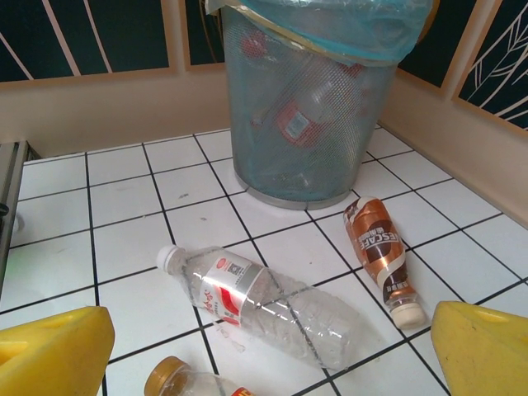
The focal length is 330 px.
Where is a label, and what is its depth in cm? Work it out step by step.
Position in the image: (228, 282)
Edges: (215, 315), (239, 257)
Size in the image = √((239 − 215)² + (315 − 257)²) = 63 px
True size ≈ 6.4 cm
Distance = focal length × true size / size in the image = 330 × 6.4 / 63 = 33.5 cm
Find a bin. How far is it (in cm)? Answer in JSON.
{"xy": [310, 73], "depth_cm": 33.4}
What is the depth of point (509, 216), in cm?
51.6
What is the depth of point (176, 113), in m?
0.699
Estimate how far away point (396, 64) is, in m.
0.367
